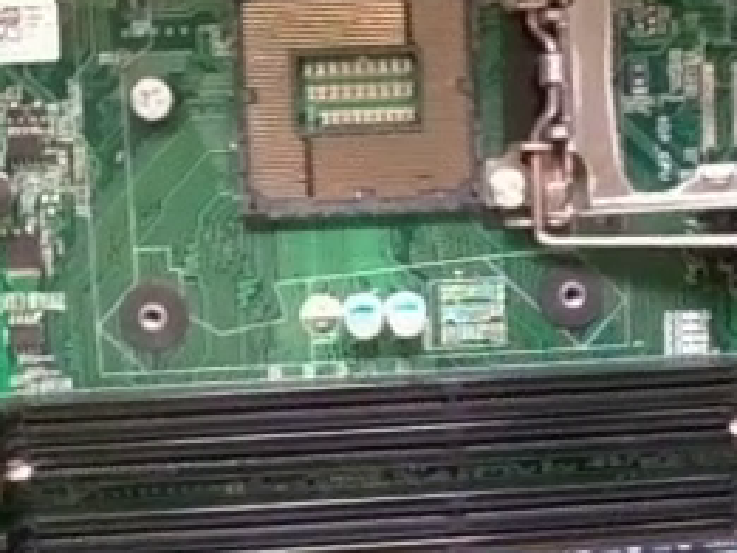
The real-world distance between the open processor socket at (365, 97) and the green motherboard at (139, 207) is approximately 4.4cm.
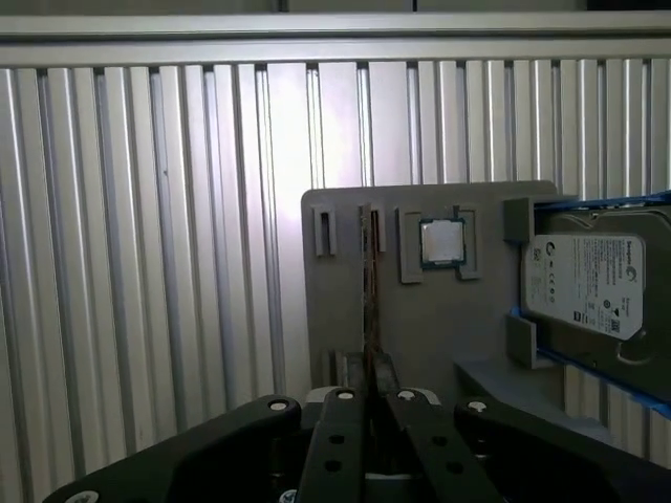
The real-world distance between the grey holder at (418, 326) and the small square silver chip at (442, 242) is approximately 6.8cm.
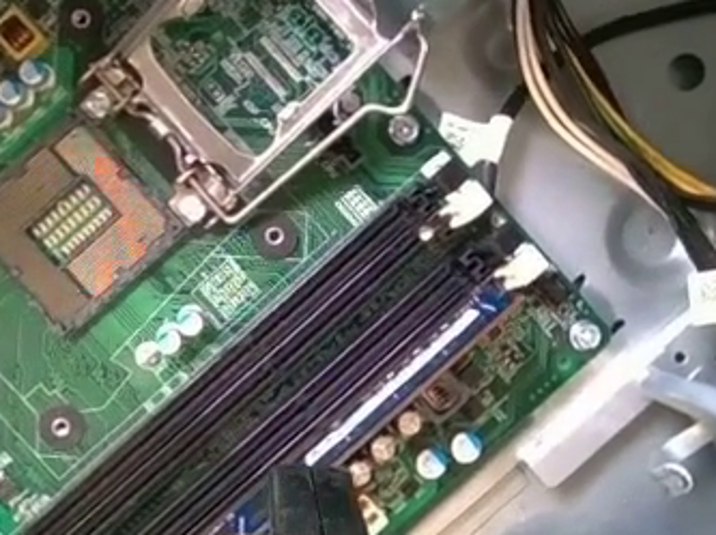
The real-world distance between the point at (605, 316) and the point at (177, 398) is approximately 11.9cm.
